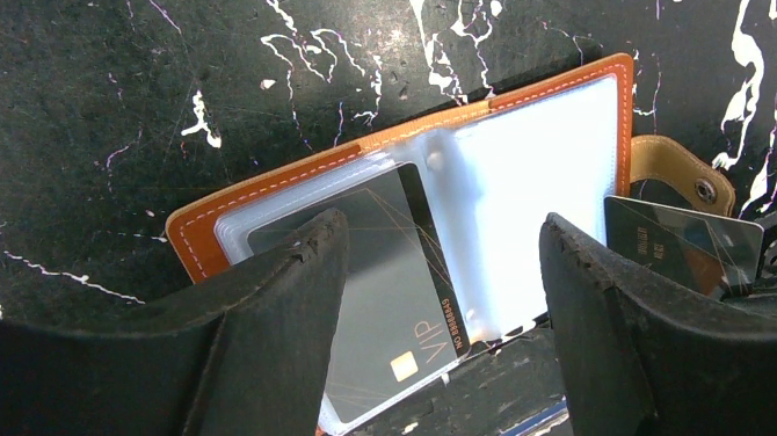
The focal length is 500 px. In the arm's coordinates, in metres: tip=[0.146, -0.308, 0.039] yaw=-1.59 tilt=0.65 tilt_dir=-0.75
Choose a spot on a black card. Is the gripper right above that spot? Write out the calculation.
Black card: pixel (698, 247)
Going straight down, the gripper lands at: (423, 204)
Offset right in the image: about 0.095 m
Offset up in the image: about -0.025 m
Image right, in the arm's axes = (cos(yaw), sin(yaw)) = (cos(-1.59), sin(-1.59)) = (-0.019, -1.000)
Image up, in the arm's axes = (-sin(yaw), cos(yaw)) = (1.000, -0.019)
Move = offset right * image right + offset up * image up = 0.095 * (-0.019, -1.000) + (-0.025) * (1.000, -0.019) = (-0.027, -0.095) m
Target = tip + move = (0.146, -0.308) + (-0.027, -0.095) = (0.119, -0.403) m
Distance to move = sqrt((-0.027)^2 + (-0.095)^2) = 0.099 m
Lined up (within 0.02 m)? 0.099 >= 0.02, so no
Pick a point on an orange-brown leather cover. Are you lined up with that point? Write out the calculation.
Orange-brown leather cover: pixel (189, 226)
Going straight down, the gripper lands at: (423, 204)
Offset right in the image: about -0.067 m
Offset up in the image: about 0.007 m (measured parallel to the ground, though from here the point appears below the landing spot)
Image right, in the arm's axes = (cos(yaw), sin(yaw)) = (cos(-1.59), sin(-1.59)) = (-0.019, -1.000)
Image up, in the arm's axes = (-sin(yaw), cos(yaw)) = (1.000, -0.019)
Move = offset right * image right + offset up * image up = -0.067 * (-0.019, -1.000) + 0.007 * (1.000, -0.019) = (0.008, 0.067) m
Target = tip + move = (0.146, -0.308) + (0.008, 0.067) = (0.154, -0.241) m
Distance to move = sqrt(0.008^2 + 0.067^2) = 0.067 m
Lined up (within 0.02 m)? 0.067 >= 0.02, so no
